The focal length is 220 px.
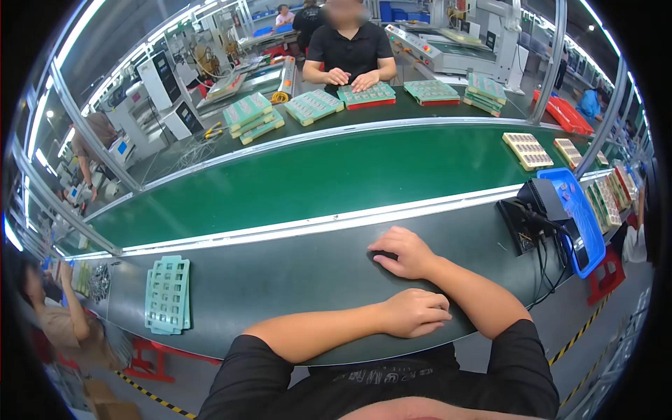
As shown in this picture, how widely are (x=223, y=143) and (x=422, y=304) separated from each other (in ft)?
2.853

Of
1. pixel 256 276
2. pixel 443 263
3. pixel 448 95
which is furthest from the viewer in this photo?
pixel 448 95

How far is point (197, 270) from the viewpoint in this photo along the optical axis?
0.475 m

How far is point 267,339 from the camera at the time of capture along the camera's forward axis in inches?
11.87

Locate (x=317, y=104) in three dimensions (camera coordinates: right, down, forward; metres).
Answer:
(-0.055, -0.412, 0.742)

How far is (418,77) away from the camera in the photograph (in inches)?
40.53

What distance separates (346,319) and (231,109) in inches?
32.90

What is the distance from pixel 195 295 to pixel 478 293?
0.635m

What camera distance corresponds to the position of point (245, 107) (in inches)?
27.90

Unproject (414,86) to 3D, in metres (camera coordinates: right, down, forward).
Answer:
(0.349, -0.534, 0.741)

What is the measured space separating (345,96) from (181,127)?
81.3 centimetres

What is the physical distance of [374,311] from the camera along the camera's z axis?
32.4 cm

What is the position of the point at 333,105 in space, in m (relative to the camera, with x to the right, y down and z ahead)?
(0.008, -0.396, 0.725)

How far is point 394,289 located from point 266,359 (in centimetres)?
27.2

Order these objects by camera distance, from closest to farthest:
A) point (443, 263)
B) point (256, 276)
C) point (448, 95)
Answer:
point (443, 263), point (256, 276), point (448, 95)

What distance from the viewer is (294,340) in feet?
0.989

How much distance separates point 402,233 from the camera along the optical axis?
39.3cm

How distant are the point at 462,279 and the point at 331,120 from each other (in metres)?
0.675

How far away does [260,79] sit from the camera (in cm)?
316.3

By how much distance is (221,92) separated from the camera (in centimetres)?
95.6

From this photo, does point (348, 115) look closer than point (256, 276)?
No
